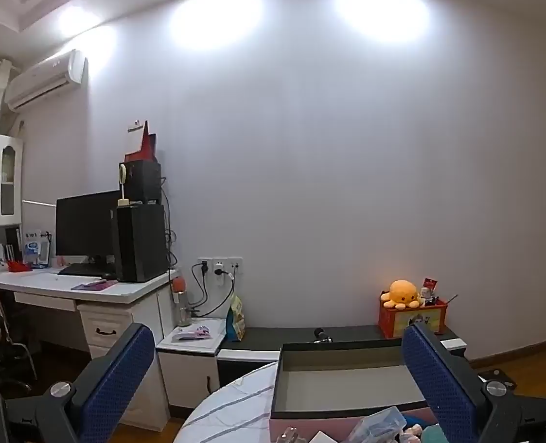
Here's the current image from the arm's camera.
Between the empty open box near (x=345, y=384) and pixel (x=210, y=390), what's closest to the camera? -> The empty open box near (x=345, y=384)
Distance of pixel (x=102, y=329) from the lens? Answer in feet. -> ~3.5 feet
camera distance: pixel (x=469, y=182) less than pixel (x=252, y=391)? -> No
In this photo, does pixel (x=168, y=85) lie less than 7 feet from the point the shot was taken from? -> Yes
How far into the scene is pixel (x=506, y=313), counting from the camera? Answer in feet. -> ~4.6 feet
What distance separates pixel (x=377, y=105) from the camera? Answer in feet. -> ~4.8 feet
